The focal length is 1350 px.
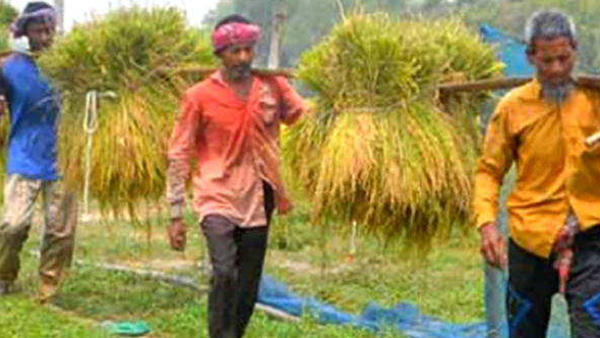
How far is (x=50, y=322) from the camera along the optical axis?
23.0 feet

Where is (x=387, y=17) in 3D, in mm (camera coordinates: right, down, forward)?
(378, -653, 5945)

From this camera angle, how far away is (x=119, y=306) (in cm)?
780

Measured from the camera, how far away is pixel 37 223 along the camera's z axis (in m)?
11.1

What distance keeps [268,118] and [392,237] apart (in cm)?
77

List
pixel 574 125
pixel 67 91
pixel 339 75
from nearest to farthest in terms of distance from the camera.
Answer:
1. pixel 574 125
2. pixel 339 75
3. pixel 67 91

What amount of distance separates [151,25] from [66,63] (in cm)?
49

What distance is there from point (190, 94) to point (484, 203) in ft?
4.98

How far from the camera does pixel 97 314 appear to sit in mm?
7609

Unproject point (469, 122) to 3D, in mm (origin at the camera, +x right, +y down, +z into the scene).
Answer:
(730, -199, 5956)

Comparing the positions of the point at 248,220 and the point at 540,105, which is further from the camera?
the point at 248,220

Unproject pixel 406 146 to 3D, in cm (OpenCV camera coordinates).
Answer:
(44, -9, 569)

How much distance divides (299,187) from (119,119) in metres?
1.19

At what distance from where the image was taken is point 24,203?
7584 millimetres

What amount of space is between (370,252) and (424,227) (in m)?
3.53

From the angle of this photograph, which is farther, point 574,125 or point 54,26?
point 54,26

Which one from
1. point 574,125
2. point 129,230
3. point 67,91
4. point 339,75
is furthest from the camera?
point 129,230

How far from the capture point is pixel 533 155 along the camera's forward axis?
5086 mm

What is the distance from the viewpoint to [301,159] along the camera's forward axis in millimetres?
6021

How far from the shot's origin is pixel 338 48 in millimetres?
5896

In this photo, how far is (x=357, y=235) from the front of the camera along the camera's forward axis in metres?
6.42

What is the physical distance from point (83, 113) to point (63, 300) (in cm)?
142

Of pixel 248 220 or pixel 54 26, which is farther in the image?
pixel 54 26
